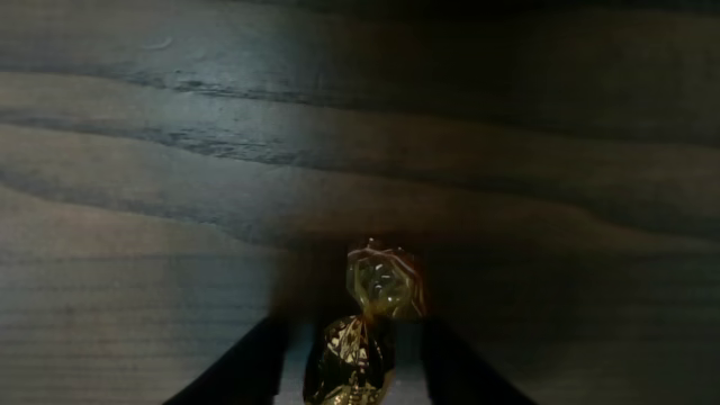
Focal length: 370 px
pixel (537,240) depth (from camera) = 3.5 inches
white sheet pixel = not in the image
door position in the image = no door in this image
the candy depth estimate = 3.2 inches
